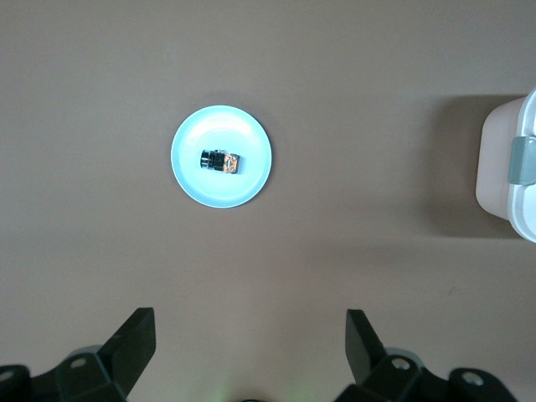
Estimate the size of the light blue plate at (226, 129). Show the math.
True span ≈ 18.5 cm
Edge pixels: (221, 105), (221, 207)
Span in the image = 207 - 105 = 102 px
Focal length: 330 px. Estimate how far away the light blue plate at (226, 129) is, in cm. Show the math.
Distance = focal length * true span / span in the image = 330 * 18.5 / 102 = 59.9 cm
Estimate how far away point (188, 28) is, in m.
0.579
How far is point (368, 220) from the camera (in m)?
0.615
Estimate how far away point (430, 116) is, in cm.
58.0
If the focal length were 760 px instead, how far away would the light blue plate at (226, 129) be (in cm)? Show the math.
Distance = focal length * true span / span in the image = 760 * 18.5 / 102 = 137.8 cm
